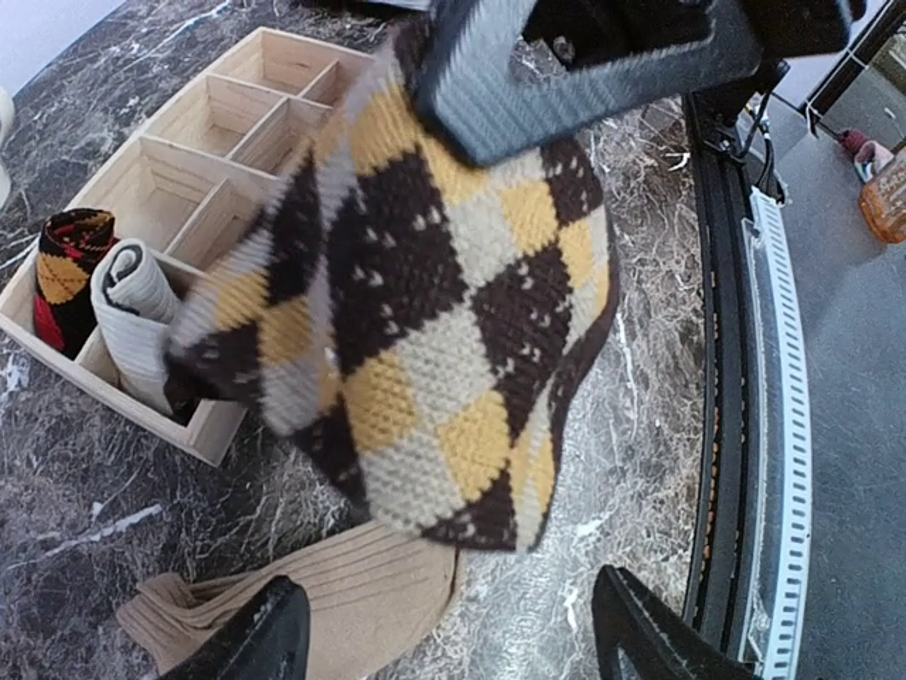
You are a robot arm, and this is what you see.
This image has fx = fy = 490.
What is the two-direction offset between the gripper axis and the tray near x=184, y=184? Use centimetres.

18.2 centimetres left, 6.7 centimetres up

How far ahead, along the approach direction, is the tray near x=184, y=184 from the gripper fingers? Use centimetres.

roughly 24.9 centimetres

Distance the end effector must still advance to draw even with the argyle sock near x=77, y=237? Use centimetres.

roughly 13.9 centimetres

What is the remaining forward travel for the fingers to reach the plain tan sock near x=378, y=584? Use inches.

roughly 3.2 inches

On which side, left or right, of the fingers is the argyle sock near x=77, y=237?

left

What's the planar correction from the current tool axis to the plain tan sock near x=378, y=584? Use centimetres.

3.2 centimetres left, 10.3 centimetres down

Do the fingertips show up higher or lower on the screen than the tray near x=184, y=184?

lower

